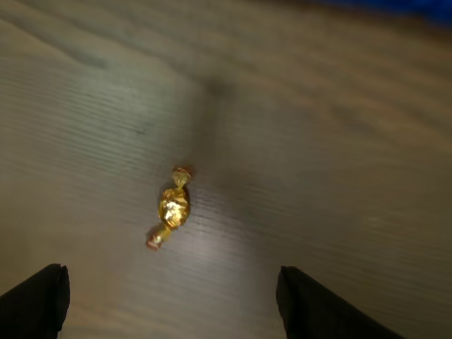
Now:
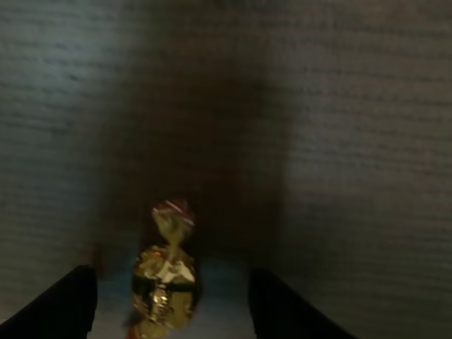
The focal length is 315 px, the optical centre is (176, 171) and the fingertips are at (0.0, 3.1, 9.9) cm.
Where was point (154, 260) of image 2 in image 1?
[169, 195]
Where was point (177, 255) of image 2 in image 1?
[182, 189]
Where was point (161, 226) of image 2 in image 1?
[176, 176]
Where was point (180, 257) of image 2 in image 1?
[183, 191]
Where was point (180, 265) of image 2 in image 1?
[182, 194]
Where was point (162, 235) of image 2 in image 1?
[176, 180]
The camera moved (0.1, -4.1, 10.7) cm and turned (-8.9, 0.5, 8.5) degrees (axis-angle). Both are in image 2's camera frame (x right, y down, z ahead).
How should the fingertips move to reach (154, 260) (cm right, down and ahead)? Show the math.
Match in image 1: (169, 195)
Lens distortion: small
Without the rotation = (169, 195) rotated by (8.9, -0.5, -8.5) degrees = (166, 147)
Parallax in y = 147 − 260 = -113 px
Pixels from centre = 147 − 171 = -24 px
Depth = (focal length × move down − pixels from centre × move ahead) ÷ parallax = (315 × (-4.1) − (-24) × 10.7) ÷ (-113) = (-1291.5 − (-256.8)) ÷ (-113) = -1034.7 ÷ (-113) = 9.2 cm
Right of the camera = (x − centre x) × depth ÷ focal length = (154 − 176) × 9.2 ÷ 315 = -0.6 cm
Down from the camera = (y − centre y) × depth ÷ focal length = (260 − 171) × 9.2 ÷ 315 = 2.6 cm
Offset = (right, down, depth) − fingertips = (-0.6, 2.6, 9.2) − (0.0, 3.1, 9.9) = (-0.6, -0.5, -0.7) cm
Would the fingertips close on that exact spot? yes
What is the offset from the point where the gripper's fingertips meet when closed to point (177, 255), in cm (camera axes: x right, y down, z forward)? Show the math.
Match in image 1: (182, 189)
Lens distortion: small
Without the rotation = (182, 189) rotated by (8.9, -0.5, -8.5) degrees = (178, 139)
Parallax in y = 139 − 255 = -116 px
Pixels from centre = 139 − 171 = -32 px
Depth = (focal length × move down − pixels from centre × move ahead) ÷ parallax = (315 × (-4.1) − (-32) × 10.7) ÷ (-116) = (-1291.5 − (-342.4)) ÷ (-116) = -949.1 ÷ (-116) = 8.2 cm
Right of the camera = (x − centre x) × depth ÷ focal length = (177 − 176) × 8.2 ÷ 315 = 0.0 cm
Down from the camera = (y − centre y) × depth ÷ focal length = (255 − 171) × 8.2 ÷ 315 = 2.2 cm
Offset = (right, down, depth) − fingertips = (0.0, 2.2, 8.2) − (0.0, 3.1, 9.9) = (0.0, -0.9, -1.7) cm
Would the fingertips close on that exact spot? maybe
